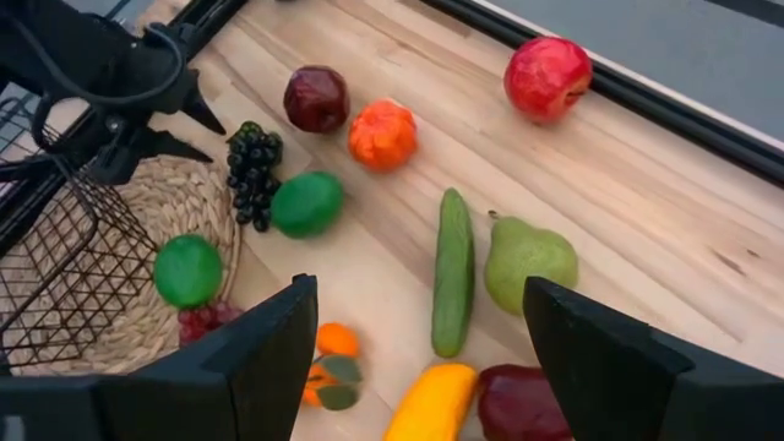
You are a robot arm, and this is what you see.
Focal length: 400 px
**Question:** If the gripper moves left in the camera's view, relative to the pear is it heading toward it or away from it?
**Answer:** Away from it

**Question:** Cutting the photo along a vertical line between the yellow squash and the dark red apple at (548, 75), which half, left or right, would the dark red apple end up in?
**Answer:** Right

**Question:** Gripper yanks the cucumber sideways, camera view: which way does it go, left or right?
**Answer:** Left

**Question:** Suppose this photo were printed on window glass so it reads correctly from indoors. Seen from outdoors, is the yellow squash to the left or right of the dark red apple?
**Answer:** Right

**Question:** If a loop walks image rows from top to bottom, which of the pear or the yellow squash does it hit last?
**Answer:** The yellow squash

